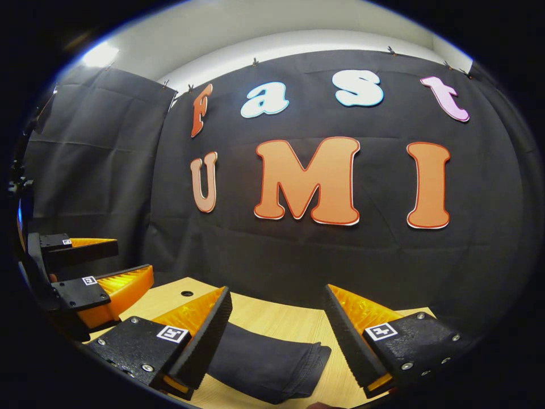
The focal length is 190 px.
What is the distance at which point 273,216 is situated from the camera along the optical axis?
63.9 centimetres

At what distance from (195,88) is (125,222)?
3.419 ft

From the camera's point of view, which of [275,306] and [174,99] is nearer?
[275,306]

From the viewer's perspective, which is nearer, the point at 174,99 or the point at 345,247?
the point at 345,247

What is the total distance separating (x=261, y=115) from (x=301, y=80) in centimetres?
24.7

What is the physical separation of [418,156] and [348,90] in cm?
36.1

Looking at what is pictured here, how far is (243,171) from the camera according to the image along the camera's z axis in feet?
2.302

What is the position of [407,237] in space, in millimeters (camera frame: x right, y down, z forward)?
(416, 111, 444)

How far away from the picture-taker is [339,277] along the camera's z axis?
541mm

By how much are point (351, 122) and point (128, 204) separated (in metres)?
1.214

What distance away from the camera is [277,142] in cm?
62.4

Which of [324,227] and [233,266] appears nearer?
[324,227]

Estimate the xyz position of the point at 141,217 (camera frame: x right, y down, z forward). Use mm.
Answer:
(-790, 85, 897)

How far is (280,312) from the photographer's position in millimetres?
556

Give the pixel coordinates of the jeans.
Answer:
(267, 364)

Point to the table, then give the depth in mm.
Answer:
(272, 321), 491 mm

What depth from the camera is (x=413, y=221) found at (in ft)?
1.421

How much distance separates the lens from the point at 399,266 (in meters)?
0.452

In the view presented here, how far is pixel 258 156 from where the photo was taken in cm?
67.2
